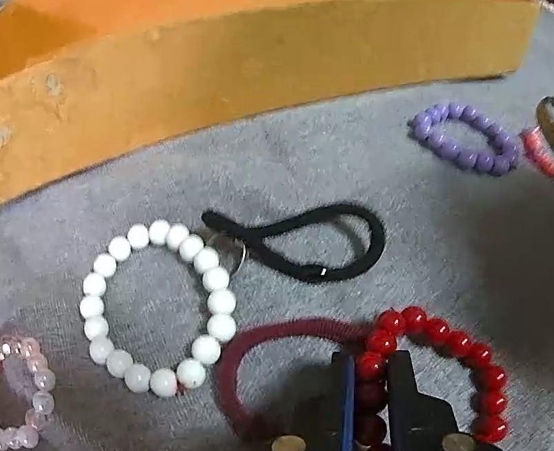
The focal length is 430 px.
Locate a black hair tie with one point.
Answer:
[308,236]

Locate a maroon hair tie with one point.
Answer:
(254, 369)

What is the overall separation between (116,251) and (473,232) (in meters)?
0.148

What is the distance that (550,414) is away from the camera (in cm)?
11.2

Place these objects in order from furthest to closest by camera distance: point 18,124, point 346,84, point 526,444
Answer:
1. point 346,84
2. point 18,124
3. point 526,444

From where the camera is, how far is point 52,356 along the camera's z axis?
0.449 ft

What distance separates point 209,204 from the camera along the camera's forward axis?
0.592ft

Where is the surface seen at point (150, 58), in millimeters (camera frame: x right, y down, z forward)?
(-59, -74, 174)

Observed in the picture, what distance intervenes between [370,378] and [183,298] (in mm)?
74

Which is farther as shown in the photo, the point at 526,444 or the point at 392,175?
the point at 392,175

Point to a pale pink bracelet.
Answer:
(12, 396)

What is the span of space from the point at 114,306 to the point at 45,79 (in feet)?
0.337

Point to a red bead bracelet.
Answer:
(468, 369)

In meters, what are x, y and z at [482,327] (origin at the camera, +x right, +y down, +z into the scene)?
(0.074, 0.037, 0.137)

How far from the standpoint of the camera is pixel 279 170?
0.631 feet

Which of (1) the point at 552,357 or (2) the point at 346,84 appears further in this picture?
(2) the point at 346,84

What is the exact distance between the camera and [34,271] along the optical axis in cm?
16.4

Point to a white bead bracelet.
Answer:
(158, 309)

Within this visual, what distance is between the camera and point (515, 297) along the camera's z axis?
5.68 inches

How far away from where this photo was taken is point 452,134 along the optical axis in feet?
0.694

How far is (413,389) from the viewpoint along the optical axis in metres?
0.093

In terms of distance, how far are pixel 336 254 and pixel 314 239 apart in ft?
0.036
